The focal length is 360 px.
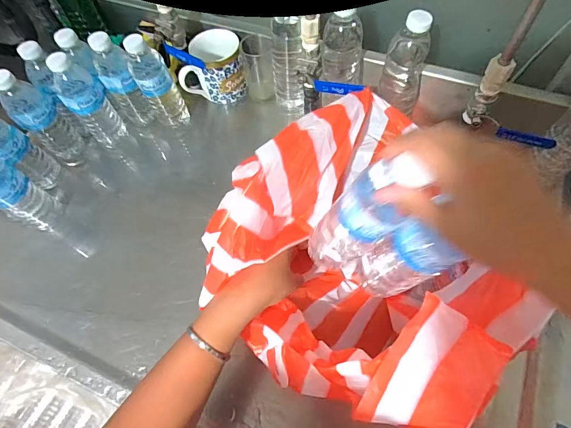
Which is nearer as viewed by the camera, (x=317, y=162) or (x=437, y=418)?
(x=437, y=418)

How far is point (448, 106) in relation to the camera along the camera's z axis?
583 millimetres

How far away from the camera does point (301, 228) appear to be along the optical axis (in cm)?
43.0

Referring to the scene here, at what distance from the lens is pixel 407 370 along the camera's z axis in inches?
10.63

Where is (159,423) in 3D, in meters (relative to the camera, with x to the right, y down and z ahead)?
(-0.106, 0.177, 0.305)

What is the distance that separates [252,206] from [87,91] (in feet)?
1.43

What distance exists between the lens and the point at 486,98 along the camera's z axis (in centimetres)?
46.7

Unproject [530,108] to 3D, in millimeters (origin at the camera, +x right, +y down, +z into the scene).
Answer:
(412, -176, 599)

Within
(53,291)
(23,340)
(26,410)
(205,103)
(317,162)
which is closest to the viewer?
(317,162)

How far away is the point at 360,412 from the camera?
0.29 meters

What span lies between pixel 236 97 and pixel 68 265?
1.370 ft

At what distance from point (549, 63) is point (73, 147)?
81.5 cm

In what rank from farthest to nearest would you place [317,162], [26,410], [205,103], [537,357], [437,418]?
[26,410] > [205,103] > [537,357] > [317,162] > [437,418]

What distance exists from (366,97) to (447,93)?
251mm

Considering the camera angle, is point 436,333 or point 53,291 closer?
point 436,333

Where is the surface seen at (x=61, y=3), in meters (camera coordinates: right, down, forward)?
(-0.441, -0.415, 0.713)

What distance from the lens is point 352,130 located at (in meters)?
0.39

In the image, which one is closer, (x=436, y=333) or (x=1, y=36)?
(x=436, y=333)

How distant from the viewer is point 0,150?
548 millimetres

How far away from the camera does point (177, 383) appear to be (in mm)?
323

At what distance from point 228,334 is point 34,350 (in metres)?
0.34

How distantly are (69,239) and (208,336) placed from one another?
401 mm

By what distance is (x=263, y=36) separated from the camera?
24.25 inches
